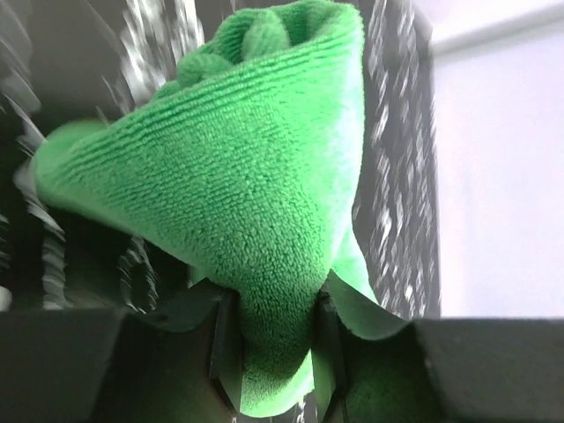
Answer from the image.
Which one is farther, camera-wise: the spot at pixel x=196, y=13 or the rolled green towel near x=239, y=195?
the spot at pixel x=196, y=13
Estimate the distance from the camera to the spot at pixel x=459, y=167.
70.6 centimetres
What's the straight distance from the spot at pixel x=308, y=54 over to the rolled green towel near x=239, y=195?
3.3 centimetres
